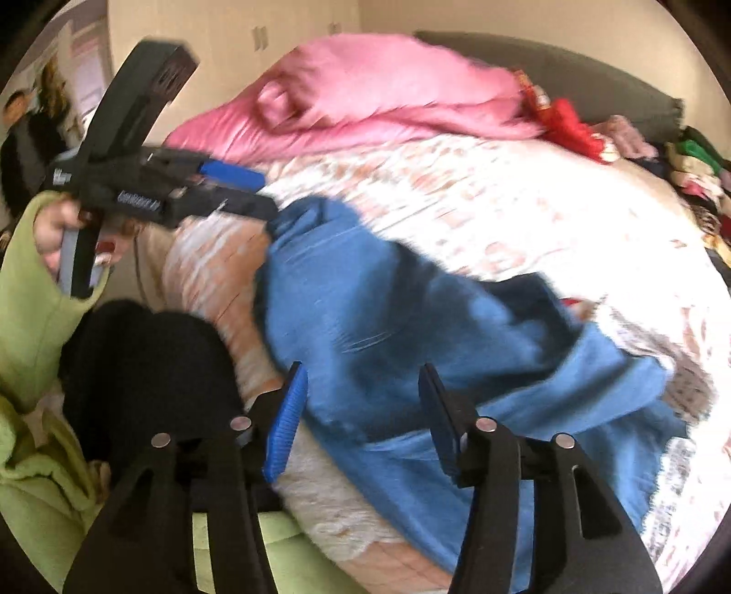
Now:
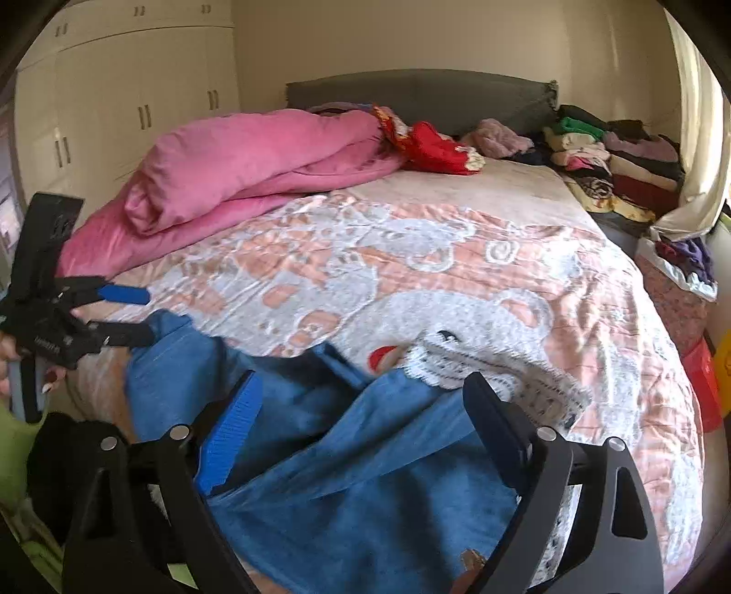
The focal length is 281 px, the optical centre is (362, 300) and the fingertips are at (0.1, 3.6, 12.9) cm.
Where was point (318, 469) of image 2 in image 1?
[535, 412]
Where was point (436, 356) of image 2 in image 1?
[617, 321]
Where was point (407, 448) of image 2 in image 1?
[619, 401]
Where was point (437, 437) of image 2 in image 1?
[637, 397]
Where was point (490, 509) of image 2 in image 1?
[641, 484]
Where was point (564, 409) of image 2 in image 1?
[706, 401]
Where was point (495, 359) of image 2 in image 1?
[660, 339]
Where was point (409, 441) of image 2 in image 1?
[620, 396]
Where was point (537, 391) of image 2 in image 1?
[687, 380]
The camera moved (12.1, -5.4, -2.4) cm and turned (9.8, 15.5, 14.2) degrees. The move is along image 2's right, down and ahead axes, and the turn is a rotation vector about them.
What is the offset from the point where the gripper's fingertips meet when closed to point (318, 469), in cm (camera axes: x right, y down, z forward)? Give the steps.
Match in image 1: (535, 412)
Lens distortion: too large to triangulate
Depth by eye ≈ 18.3 cm
Right of the camera ≈ -3.4 cm
Down from the camera ≈ 12.9 cm
Offset = (right, down, depth) - fingertips = (-3.4, 12.9, 18.3) - (0.1, 3.6, 12.9) = (-3.5, 9.3, 5.4) cm
Between the fingers? no
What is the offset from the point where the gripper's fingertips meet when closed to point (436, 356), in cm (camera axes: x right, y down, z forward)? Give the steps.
Match in image 1: (617, 321)
Lens distortion: too large to triangulate
Depth by eye ≈ 27.5 cm
Right of the camera ≈ 7.5 cm
Down from the camera ≈ 5.7 cm
Offset = (right, down, depth) - fingertips = (7.5, 5.7, 27.5) - (0.1, 3.6, 12.9) = (7.4, 2.1, 14.6) cm
Between the fingers? no
